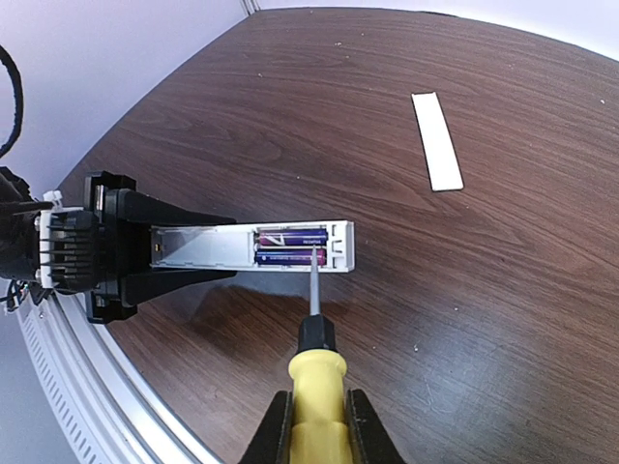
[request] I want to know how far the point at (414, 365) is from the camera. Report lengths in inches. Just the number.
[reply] 8.3
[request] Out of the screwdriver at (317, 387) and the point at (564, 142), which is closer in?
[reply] screwdriver at (317, 387)
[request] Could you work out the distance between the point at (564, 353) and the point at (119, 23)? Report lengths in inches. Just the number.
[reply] 33.5
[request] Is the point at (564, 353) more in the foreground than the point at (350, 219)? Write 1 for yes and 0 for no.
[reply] 1
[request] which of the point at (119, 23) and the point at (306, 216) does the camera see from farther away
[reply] point at (119, 23)
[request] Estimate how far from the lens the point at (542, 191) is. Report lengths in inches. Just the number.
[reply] 9.9
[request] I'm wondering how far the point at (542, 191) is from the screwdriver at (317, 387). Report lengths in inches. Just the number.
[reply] 11.0
